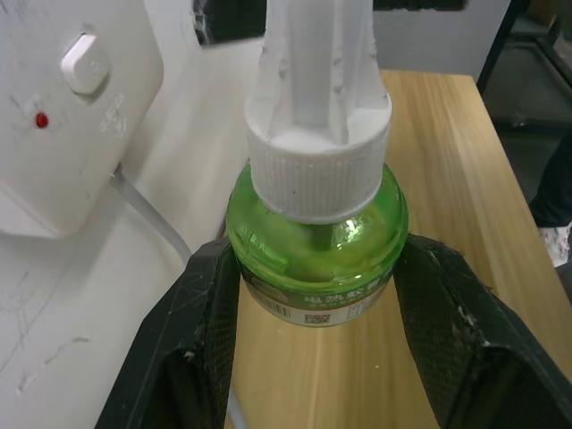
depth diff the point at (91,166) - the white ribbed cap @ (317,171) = 5.7 cm
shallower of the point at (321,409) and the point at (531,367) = the point at (531,367)
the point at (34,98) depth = 8.9 cm
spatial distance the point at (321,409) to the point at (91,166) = 20.5 cm
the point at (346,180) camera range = 5.9 cm
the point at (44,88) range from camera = 9.2 cm
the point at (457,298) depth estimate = 6.4 cm
